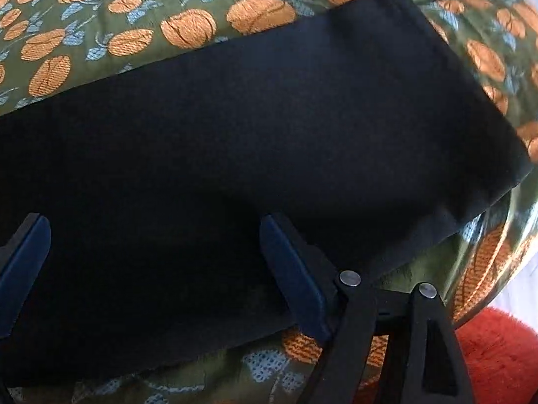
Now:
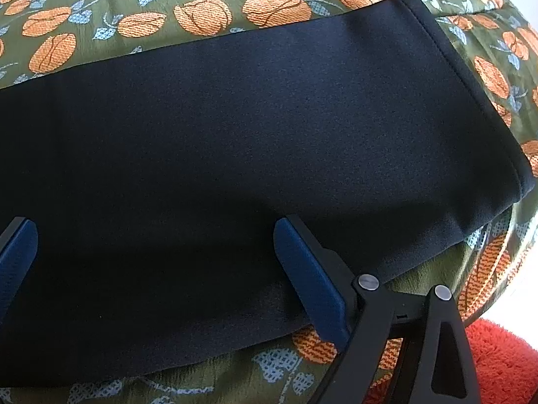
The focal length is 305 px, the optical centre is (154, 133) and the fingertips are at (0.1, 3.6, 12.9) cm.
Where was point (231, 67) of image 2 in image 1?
[216, 77]
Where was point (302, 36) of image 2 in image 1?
[285, 39]
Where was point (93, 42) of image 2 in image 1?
[86, 63]
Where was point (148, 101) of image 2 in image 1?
[137, 117]
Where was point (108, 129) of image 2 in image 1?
[102, 147]
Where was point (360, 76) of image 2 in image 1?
[344, 74]
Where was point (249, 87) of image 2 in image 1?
[233, 96]
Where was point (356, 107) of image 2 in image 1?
[340, 105]
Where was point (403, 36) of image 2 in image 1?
[387, 29]
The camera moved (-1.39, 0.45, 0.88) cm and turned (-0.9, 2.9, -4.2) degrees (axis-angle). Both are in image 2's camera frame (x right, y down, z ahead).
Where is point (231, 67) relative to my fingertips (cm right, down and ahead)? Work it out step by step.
Match in image 1: (216, 77)
Lens distortion: small
With the camera's turn undone = (216, 77) rotated by (0.9, -2.9, 4.2) degrees = (204, 77)
Shift in x = 204 − 231 = -27 px
Pixels from centre = 204 − 154 = 50 px
Depth = (focal length × move right − pixels from centre × move ahead) / shift = (305 × (-1.39) − 50 × 0.88) / (-27) = (-423.95 − 44) / (-27) = -467.95 / (-27) = 17.3 cm
Right of the camera ≈ 4.6 cm
Down from the camera ≈ -3.9 cm
From the fingertips = (right, down, depth) − fingertips = (4.6, -3.9, 17.3) − (0.1, 3.6, 12.9) = (4.5, -7.5, 4.4) cm
Would the fingertips close on that exact spot? no
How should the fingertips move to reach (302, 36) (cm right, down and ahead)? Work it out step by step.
Match in image 1: (285, 39)
Lens distortion: too large to triangulate
Depth by eye ≈ 16.6 cm
Right of the camera ≈ 9.2 cm
Down from the camera ≈ -6.0 cm
From the fingertips = (right, down, depth) − fingertips = (9.2, -6.0, 16.6) − (0.1, 3.6, 12.9) = (9.1, -9.6, 3.7) cm
Would the fingertips close on that exact spot? no
